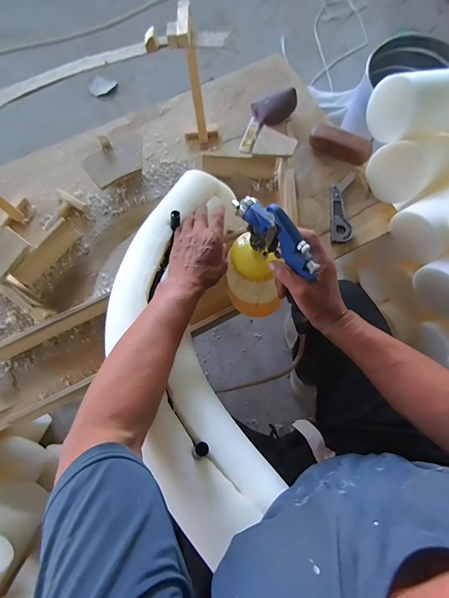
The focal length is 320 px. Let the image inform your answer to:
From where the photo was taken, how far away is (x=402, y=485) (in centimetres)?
29.7

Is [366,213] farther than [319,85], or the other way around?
[319,85]

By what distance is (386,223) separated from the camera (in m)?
0.772

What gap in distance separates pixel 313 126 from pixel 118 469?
0.867m

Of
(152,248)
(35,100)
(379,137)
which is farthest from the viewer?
(35,100)

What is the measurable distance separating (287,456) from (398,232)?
56.3 cm

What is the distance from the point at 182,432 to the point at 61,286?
505mm

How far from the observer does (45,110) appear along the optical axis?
1286 mm

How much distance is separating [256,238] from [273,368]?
26.26 inches

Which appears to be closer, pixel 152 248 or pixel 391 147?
pixel 152 248

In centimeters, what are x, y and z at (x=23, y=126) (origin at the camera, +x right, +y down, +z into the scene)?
(-79.1, -68.0, 127.2)

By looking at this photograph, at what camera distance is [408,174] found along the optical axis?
70.8 cm

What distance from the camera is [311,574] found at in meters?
0.204

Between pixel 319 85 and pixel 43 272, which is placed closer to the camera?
pixel 43 272

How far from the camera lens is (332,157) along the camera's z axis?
2.687 feet

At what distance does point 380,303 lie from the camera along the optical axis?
926mm

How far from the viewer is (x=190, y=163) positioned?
32.26 inches

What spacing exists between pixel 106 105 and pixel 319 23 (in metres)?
0.973

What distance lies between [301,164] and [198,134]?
269 millimetres

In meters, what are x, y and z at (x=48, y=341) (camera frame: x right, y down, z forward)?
(-0.384, 0.092, 0.703)

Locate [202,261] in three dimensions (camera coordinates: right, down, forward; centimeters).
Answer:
(-3.2, -5.5, 47.8)

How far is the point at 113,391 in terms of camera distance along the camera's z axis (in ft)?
1.120

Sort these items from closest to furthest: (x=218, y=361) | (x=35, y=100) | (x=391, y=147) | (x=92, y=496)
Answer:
(x=92, y=496) → (x=391, y=147) → (x=218, y=361) → (x=35, y=100)
